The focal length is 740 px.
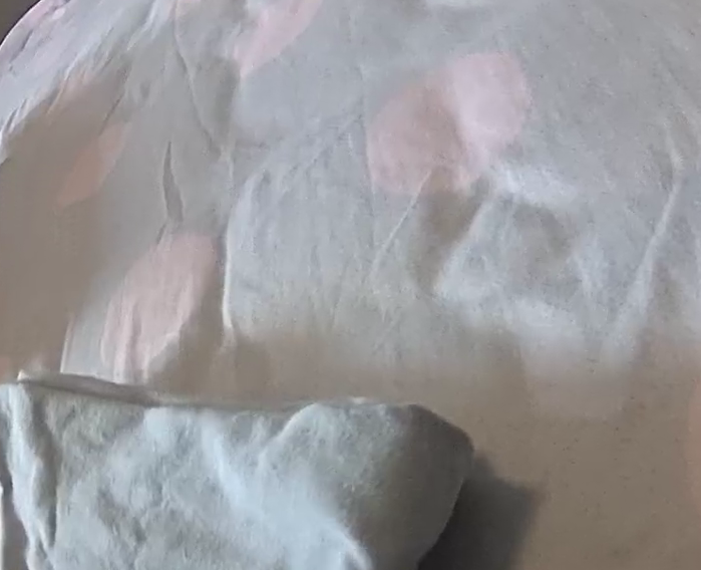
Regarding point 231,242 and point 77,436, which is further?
point 231,242

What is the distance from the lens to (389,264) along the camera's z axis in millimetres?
254

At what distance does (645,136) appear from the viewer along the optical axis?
21.8cm

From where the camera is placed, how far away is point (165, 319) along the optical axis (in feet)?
1.047

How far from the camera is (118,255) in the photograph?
0.381 metres

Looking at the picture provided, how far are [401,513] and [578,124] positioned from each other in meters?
0.155

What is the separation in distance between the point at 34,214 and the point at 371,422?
428mm

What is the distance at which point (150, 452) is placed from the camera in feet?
0.731

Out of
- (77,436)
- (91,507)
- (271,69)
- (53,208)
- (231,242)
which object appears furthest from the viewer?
(53,208)

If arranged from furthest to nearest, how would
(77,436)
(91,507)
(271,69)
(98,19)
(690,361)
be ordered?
(98,19) > (271,69) > (77,436) > (91,507) > (690,361)

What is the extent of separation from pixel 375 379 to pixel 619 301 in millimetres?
79

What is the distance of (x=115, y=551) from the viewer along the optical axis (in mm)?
207

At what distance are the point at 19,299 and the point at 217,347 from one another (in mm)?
218

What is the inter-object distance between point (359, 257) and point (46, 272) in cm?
24.9

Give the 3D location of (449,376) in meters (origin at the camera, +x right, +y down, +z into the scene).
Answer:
(0.028, 0.026, 0.212)

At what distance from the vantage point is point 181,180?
1.256 feet

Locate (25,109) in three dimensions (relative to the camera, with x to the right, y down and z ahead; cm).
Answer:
(-31.9, -18.7, 69.2)

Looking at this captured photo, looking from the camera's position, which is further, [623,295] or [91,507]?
[91,507]

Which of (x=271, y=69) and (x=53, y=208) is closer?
(x=271, y=69)

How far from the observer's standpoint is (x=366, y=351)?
0.239 meters

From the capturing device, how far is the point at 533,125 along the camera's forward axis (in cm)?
25.0

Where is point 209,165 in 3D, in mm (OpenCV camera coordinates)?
(-70, -62, 373)

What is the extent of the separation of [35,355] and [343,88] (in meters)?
0.213
